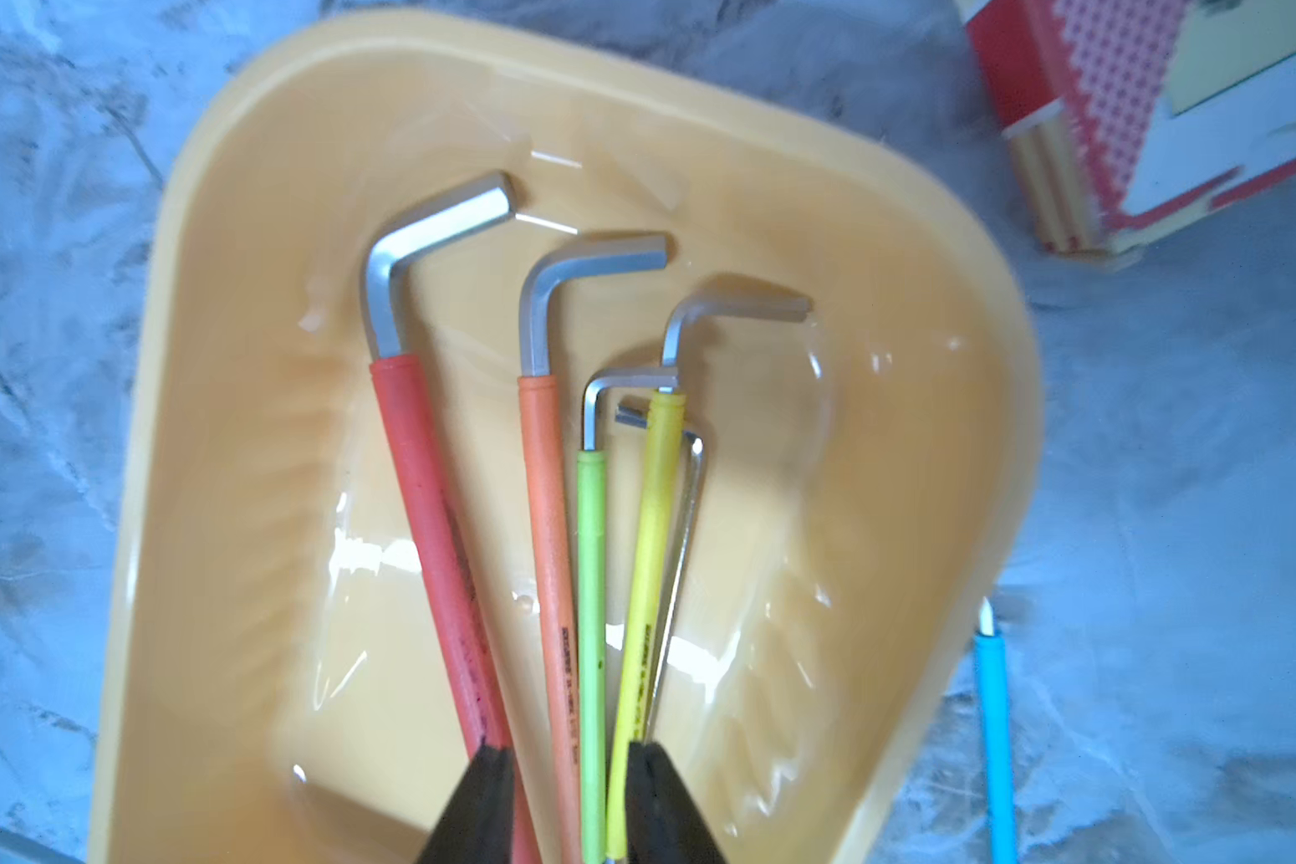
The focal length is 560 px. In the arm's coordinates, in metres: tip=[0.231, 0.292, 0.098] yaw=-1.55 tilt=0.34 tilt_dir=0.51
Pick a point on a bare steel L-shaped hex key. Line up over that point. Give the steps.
Bare steel L-shaped hex key: pixel (469, 207)
Spot straight below the gripper: (619, 585)
Offset right in the image ≈ -0.039 m
Offset up in the image ≈ 0.101 m
Image right, in the arm's axes = (cos(yaw), sin(yaw)) = (cos(-1.55), sin(-1.55)) = (0.021, -1.000)
Image up, in the arm's axes = (-sin(yaw), cos(yaw)) = (1.000, 0.021)
Move = offset right × image right + offset up × image up = -0.039 × (0.021, -1.000) + 0.101 × (1.000, 0.021) = (0.100, 0.041) m
Goal = tip + move = (0.231, 0.292) + (0.100, 0.041) = (0.331, 0.333) m
Distance to move = √(0.100² + 0.041²) = 0.108 m
Lined up already (within 0.02 m)? 0.108 ≥ 0.02, so no
